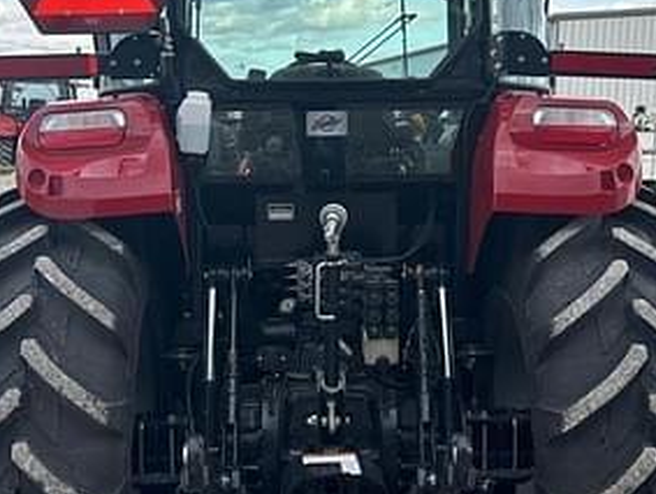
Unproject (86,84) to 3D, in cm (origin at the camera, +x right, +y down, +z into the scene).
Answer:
(-99, -67, 456)

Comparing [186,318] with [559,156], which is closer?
[559,156]

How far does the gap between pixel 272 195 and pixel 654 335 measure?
4.37ft

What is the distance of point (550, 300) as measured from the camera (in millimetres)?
2911

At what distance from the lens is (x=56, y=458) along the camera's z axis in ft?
8.94

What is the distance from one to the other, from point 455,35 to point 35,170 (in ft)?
4.65

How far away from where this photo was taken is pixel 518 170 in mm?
3029

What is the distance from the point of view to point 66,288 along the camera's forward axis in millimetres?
2853

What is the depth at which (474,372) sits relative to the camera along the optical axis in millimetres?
3528

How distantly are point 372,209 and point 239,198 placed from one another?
0.44 meters

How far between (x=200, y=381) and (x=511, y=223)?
1.05 metres

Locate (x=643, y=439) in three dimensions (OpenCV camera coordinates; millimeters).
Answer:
(782, 477, 2744)

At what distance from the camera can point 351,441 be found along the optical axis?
10.4ft

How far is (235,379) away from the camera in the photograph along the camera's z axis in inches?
124

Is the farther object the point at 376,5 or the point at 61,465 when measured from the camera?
the point at 376,5

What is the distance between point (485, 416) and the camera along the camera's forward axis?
122 inches

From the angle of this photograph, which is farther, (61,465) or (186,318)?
(186,318)

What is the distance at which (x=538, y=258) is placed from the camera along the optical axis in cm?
298

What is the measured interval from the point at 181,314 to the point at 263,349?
329mm

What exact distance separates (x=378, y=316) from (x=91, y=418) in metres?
0.96

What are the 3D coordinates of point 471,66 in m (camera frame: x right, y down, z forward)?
(0.46, -0.58, 3.55)
